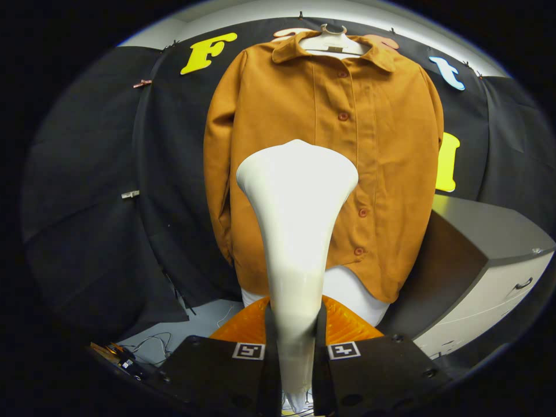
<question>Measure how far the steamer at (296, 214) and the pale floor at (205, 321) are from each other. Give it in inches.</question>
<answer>52.3 in</answer>
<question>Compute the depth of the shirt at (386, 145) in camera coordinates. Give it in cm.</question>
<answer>24.4 cm</answer>
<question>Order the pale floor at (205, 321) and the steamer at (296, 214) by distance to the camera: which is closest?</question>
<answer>the steamer</answer>
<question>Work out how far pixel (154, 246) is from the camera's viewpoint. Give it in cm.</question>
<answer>87.4 cm</answer>
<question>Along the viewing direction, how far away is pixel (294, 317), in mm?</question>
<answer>100 mm</answer>
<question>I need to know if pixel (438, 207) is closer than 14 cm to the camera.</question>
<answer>no</answer>
